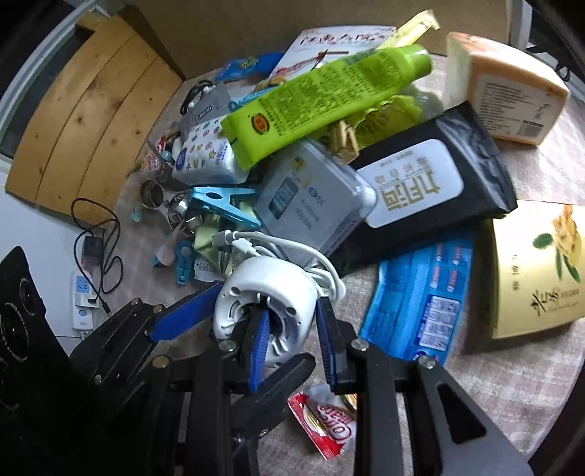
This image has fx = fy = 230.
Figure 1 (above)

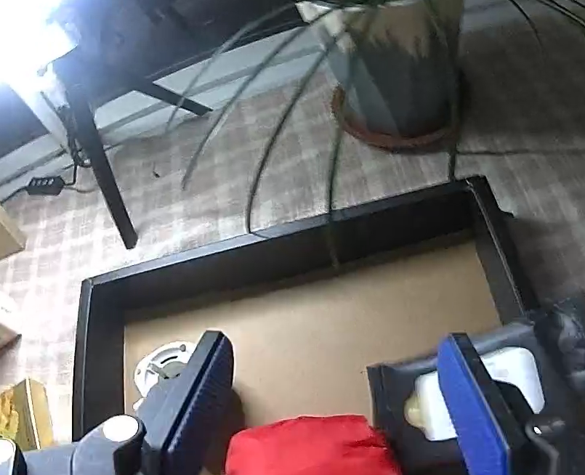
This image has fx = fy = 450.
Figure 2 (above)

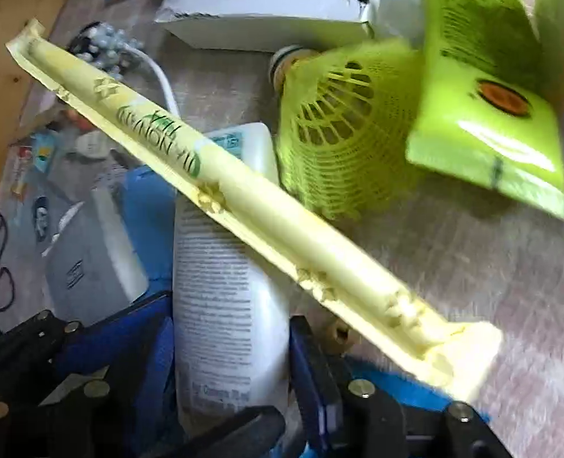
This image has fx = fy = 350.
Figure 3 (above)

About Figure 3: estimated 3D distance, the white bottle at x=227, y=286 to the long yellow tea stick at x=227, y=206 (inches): 1
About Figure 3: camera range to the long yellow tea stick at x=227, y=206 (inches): 4
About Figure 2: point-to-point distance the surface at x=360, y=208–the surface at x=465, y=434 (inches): 9
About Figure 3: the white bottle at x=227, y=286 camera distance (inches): 4
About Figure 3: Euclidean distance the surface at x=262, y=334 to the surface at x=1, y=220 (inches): 16
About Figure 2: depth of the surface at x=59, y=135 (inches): 19
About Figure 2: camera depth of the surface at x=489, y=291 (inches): 11
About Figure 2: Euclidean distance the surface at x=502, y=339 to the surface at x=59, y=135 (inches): 20
